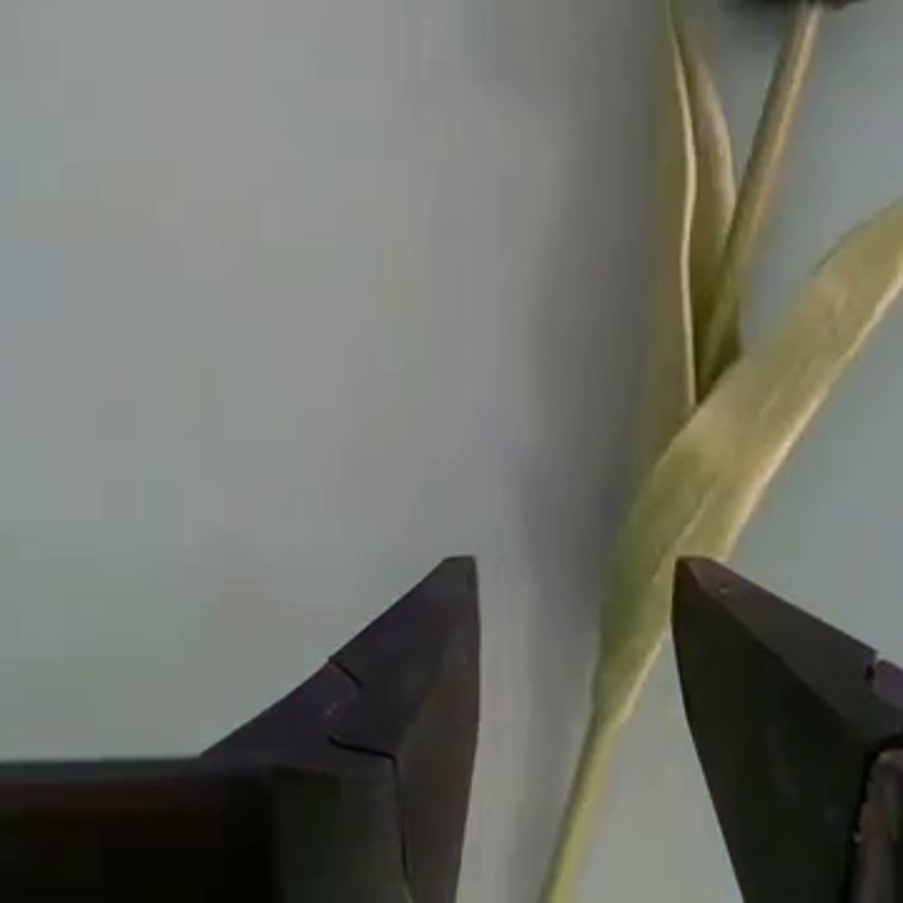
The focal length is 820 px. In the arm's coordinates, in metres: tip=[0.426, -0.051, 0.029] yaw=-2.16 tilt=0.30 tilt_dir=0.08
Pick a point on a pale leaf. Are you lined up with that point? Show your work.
Pale leaf: at (741, 440)
Going straight down, the gripper lands at: (612, 545)
Offset right in the picture ≈ 0.020 m
Offset up in the picture ≈ 0.018 m
Picture right, in the arm's axes = (cos(yaw), sin(yaw)) = (cos(-2.16), sin(-2.16)) = (-0.556, -0.831)
Picture up, in the arm's axes = (-sin(yaw), cos(yaw)) = (0.831, -0.556)
Move = offset right · picture right + offset up · picture up = 0.020 · (-0.556, -0.831) + 0.018 · (0.831, -0.556) = (0.004, -0.027) m
New position = tip + move = (0.426, -0.051) + (0.004, -0.027) = (0.430, -0.078) m
Distance to move = √(0.004² + (-0.027)²) = 0.027 m
Lined up (within 0.02 m)? 0.027 ≥ 0.02, so no
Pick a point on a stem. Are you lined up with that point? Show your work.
Stem: at (583, 783)
Going straight down, the gripper lands at: (612, 545)
Offset right in the picture ≈ -0.005 m
Offset up in the picture ≈ -0.047 m
Picture right, in the arm's axes = (cos(yaw), sin(yaw)) = (cos(-2.16), sin(-2.16)) = (-0.556, -0.831)
Picture up, in the arm's axes = (-sin(yaw), cos(yaw)) = (0.831, -0.556)
Move = offset right · picture right + offset up · picture up = -0.005 · (-0.556, -0.831) + (-0.047) · (0.831, -0.556) = (-0.036, 0.030) m
New position = tip + move = (0.426, -0.051) + (-0.036, 0.030) = (0.390, -0.021) m
Distance to move = √((-0.036)² + 0.030²) = 0.047 m
Lined up (within 0.02 m)? 0.047 ≥ 0.02, so no
